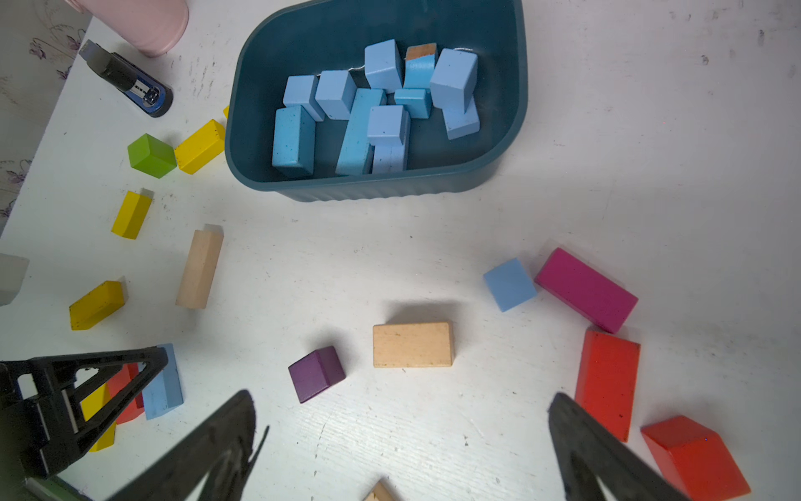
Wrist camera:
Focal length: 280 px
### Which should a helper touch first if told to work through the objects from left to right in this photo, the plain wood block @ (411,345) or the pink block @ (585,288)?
the plain wood block

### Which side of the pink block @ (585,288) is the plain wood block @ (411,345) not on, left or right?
right

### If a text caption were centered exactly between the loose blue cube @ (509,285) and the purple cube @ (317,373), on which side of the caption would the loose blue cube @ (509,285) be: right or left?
right

